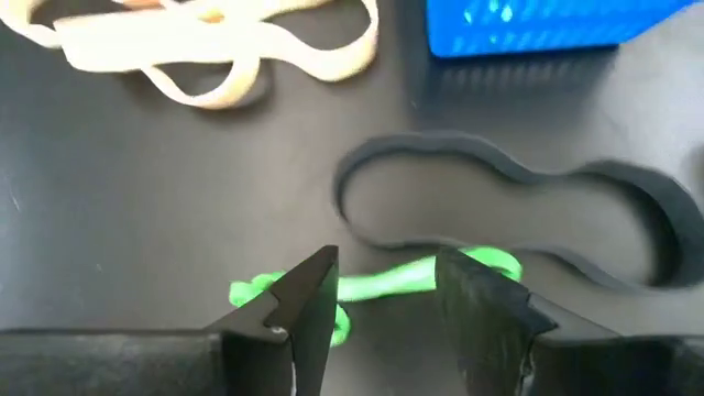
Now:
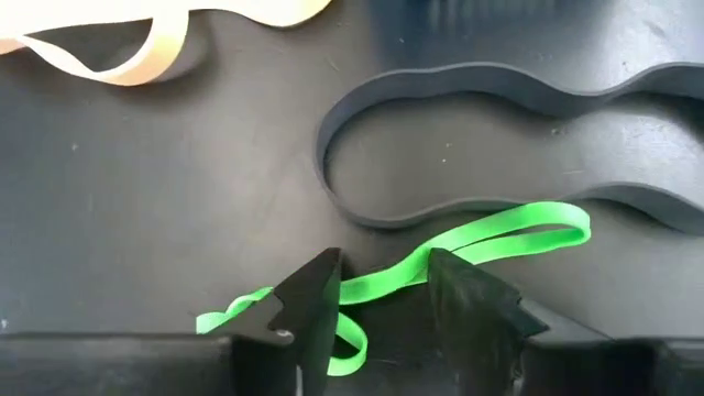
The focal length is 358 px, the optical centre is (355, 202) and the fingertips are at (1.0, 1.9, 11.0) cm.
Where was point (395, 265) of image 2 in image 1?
[380, 275]
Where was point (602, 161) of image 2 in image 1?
[549, 224]
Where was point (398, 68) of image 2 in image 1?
[407, 130]
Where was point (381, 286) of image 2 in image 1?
[369, 290]
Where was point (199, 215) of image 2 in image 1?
[237, 214]
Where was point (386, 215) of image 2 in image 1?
[379, 236]
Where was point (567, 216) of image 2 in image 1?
[503, 261]
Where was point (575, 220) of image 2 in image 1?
[510, 265]
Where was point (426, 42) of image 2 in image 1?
[434, 110]
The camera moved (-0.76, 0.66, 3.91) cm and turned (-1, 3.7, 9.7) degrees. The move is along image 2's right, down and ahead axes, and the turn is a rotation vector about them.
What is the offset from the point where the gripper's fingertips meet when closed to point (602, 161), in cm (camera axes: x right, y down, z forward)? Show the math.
In image 1: (549, 224)
Lens distortion: small
With the camera's turn undone = (549, 224) rotated by (1, -3.7, -9.7) degrees = (521, 187)
Disparity in x = 521 - 602 = -81 px
Pixels from centre = 521 - 355 = 166 px
Depth = (focal length * move right - pixels from centre * move ahead) / disparity = (358 * (-0.76) - 166 * 3.91) / (-81) = (-272.08 - 649.06) / (-81) = -921.14 / (-81) = 11.4 cm
Right of the camera = (x - centre x) * depth / focal length = (602 - 355) * 11.4 / 358 = 7.9 cm
Down from the camera = (y - centre y) * depth / focal length = (161 - 202) * 11.4 / 358 = -1.3 cm
From the fingertips = (right, down, depth) - fingertips = (7.9, -1.3, 11.4) - (1.0, 1.9, 11.0) = (6.9, -3.2, 0.4) cm
Would closing now pinch that exact spot? no
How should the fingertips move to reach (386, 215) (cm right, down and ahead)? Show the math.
In image 1: (379, 236)
Lens distortion: small
With the camera's turn undone = (379, 236) rotated by (1, -3.7, -9.7) degrees = (361, 227)
Disparity in x = 361 - 386 = -25 px
Pixels from centre = 361 - 355 = 6 px
Depth = (focal length * move right - pixels from centre * move ahead) / disparity = (358 * (-0.76) - 6 * 3.91) / (-25) = (-272.08 - 23.46) / (-25) = -295.54 / (-25) = 11.8 cm
Right of the camera = (x - centre x) * depth / focal length = (386 - 355) * 11.8 / 358 = 1.0 cm
Down from the camera = (y - centre y) * depth / focal length = (215 - 202) * 11.8 / 358 = 0.4 cm
From the fingertips = (right, down, depth) - fingertips = (1.0, 0.4, 11.8) - (1.0, 1.9, 11.0) = (0.0, -1.5, 0.8) cm
Would closing now pinch that exact spot? maybe
